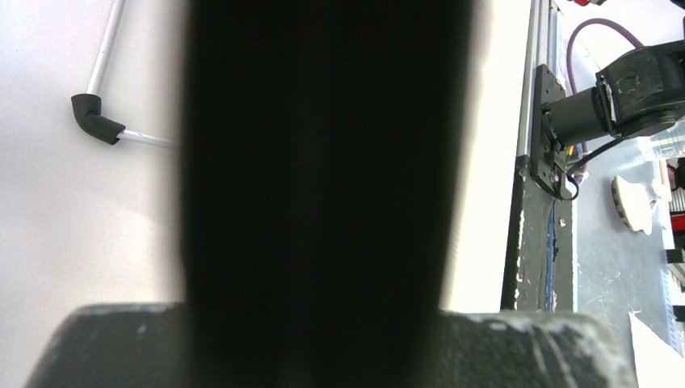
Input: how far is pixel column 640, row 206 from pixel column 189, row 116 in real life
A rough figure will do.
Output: ~716 millimeters
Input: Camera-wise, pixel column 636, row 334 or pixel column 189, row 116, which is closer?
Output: pixel column 189, row 116
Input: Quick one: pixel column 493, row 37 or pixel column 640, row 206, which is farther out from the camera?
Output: pixel column 640, row 206
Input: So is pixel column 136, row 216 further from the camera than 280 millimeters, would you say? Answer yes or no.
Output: no
